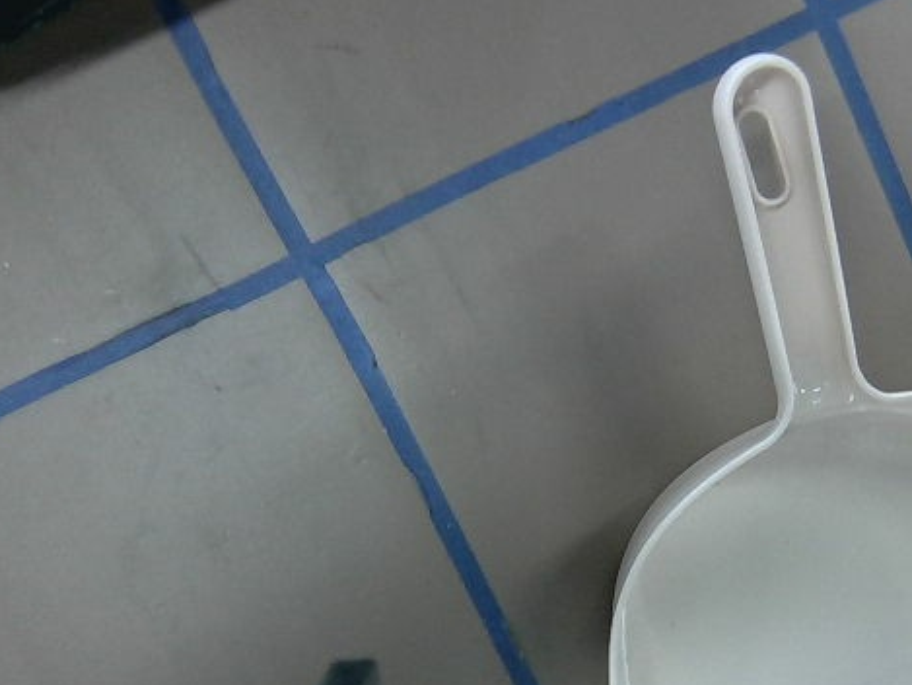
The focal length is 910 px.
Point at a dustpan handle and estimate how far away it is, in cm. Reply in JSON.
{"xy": [763, 106], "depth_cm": 35.6}
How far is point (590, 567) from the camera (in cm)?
40.2
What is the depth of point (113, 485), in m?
0.378
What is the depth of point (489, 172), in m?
0.377
